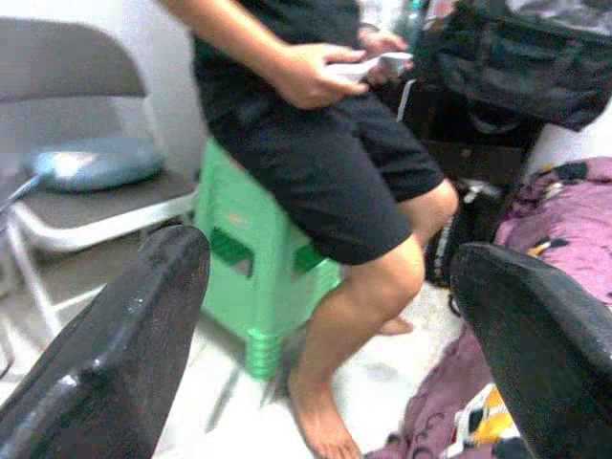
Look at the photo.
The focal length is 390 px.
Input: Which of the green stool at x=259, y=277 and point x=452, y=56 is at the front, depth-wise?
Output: The green stool at x=259, y=277
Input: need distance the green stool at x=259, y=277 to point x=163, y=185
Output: Roughly 33.4 cm
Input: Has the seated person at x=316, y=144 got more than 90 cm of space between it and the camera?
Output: No
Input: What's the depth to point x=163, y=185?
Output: Roughly 94.5 cm
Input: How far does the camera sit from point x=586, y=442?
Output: Roughly 6.1 cm
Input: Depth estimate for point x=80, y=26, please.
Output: Roughly 94.2 cm
